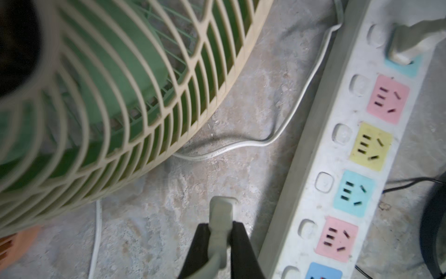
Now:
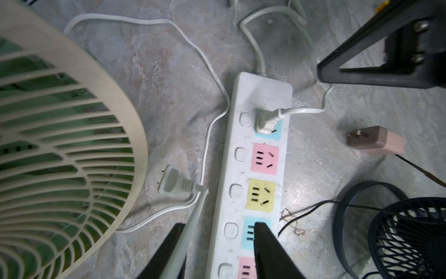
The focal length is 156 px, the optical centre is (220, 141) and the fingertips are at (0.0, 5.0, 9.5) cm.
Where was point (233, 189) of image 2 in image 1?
[340, 130]
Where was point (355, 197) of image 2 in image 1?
out of view
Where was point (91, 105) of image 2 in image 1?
out of view
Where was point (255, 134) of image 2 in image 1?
[384, 61]
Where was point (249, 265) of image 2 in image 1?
[336, 229]
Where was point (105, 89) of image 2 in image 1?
out of view
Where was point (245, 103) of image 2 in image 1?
[381, 10]
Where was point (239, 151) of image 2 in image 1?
[359, 80]
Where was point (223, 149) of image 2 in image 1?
[318, 81]
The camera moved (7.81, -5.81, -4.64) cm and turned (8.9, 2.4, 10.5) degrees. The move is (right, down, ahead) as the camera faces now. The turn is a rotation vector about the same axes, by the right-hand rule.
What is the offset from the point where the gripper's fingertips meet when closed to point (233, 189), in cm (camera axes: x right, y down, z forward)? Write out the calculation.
Match in image 1: (340, 130)
Lens distortion: small
Corrected for the turn = (340, 130) rotated by (-8.9, -2.4, -10.5) degrees = (327, 134)
Parallax in x = 327 − 233 = 94 px
Pixels from centre = 327 − 220 = 107 px
Depth = (focal length × move right − pixels from centre × move ahead) ÷ parallax = (156 × 7.81 − 107 × (-4.64)) ÷ 94 = (1218.36 − (-496.48)) ÷ 94 = 1714.84 ÷ 94 = 18.2 cm
Right of the camera ≈ 1.5 cm
Down from the camera ≈ 5.3 cm
Offset = (right, down, depth) − fingertips = (1.5, 5.3, 18.2) − (0.0, 5.0, 9.5) = (1.5, 0.3, 8.7) cm
Is that point where the fingertips would close? no
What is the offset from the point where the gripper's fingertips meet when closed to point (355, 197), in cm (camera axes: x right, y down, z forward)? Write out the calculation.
Match in image 1: out of view, so can't triangulate
Depth ≈ 22.3 cm
Right of the camera ≈ 19.3 cm
Down from the camera ≈ 7.6 cm
Offset = (right, down, depth) − fingertips = (19.3, 7.6, 22.3) − (0.0, 5.0, 9.5) = (19.3, 2.6, 12.8) cm
Is that point where the fingertips would close? no
